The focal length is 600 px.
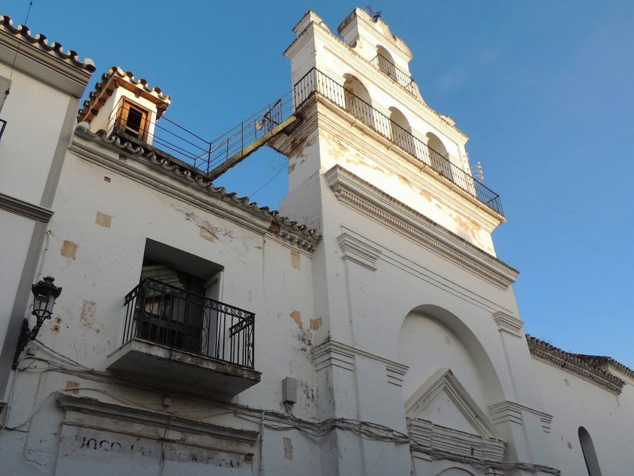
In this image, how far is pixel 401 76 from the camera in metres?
18.6

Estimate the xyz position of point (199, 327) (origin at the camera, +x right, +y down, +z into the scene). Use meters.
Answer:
(-1.72, 1.31, 8.85)

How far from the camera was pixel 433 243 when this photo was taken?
13.2 meters

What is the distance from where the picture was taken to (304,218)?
11681 mm

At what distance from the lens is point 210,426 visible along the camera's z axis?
8.01 meters

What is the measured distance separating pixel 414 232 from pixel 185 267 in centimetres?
536

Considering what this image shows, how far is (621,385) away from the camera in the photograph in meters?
19.5

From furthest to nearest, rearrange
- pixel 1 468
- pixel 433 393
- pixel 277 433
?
pixel 433 393
pixel 277 433
pixel 1 468

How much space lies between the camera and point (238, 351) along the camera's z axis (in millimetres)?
8411

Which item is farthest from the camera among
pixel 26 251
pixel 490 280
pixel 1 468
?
pixel 490 280

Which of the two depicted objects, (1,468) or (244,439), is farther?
(244,439)

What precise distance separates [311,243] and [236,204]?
1677 millimetres

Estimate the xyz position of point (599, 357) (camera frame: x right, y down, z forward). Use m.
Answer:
(9.32, 3.95, 19.87)

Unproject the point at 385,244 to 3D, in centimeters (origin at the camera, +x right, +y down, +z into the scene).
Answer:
(138, 13, 1210)

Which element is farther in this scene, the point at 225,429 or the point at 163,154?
the point at 163,154

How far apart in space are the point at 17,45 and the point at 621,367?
20.0 metres

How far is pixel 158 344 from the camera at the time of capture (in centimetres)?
731

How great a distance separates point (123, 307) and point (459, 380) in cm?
756

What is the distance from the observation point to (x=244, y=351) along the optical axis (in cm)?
874

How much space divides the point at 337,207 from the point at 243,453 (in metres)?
5.07

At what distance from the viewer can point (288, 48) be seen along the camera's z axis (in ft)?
50.8

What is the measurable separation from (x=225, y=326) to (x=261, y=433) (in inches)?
63.5

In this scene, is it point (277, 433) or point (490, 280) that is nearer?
point (277, 433)
